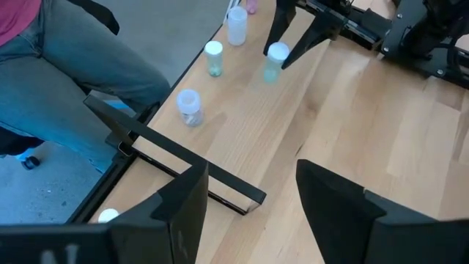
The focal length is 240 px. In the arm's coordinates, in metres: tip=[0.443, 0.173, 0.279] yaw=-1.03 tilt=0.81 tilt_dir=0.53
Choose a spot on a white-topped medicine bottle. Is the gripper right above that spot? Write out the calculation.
White-topped medicine bottle: at (189, 106)
Going straight down, the gripper lands at: (240, 222)
Gap right in the picture ≈ -0.071 m
Gap up in the picture ≈ 0.140 m
Picture right, in the arm's axes = (cos(yaw), sin(yaw)) = (cos(-1.03), sin(-1.03)) = (0.515, -0.857)
Picture up, in the arm's axes = (-sin(yaw), cos(yaw)) = (0.857, 0.515)
Move = gap right · picture right + gap up · picture up = -0.071 · (0.515, -0.857) + 0.140 · (0.857, 0.515) = (0.083, 0.133) m
Target = tip + move = (0.443, 0.173) + (0.083, 0.133) = (0.526, 0.306) m
Distance to move = √(0.083² + 0.133²) = 0.157 m
Lined up (within 0.02 m)? 0.157 ≥ 0.02, so no
